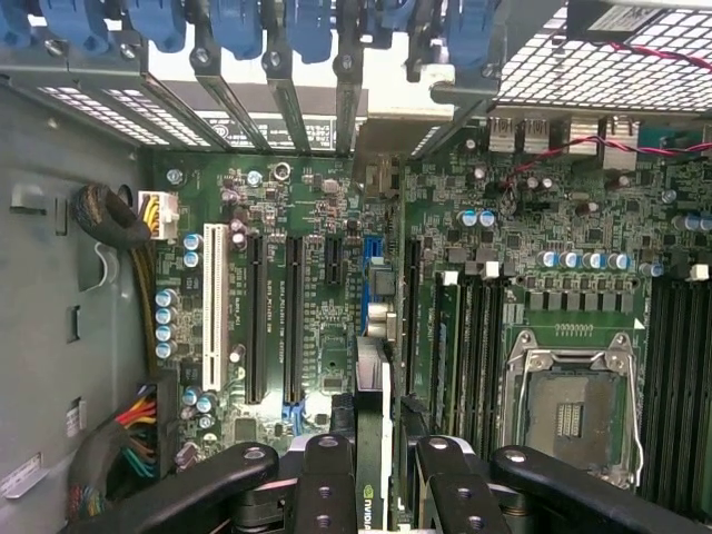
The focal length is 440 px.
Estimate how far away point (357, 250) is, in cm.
23.7
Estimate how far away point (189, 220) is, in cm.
23.1
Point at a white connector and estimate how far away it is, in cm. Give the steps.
Location: (216, 234)
Edges: (215, 224), (215, 391)
Apparent size = 391 - 224 = 167 px
Actual size ≈ 8.5 cm
Depth = focal length * actual size / apparent size = 440 * 8.5 / 167 = 22.4 cm
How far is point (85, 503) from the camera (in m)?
0.17
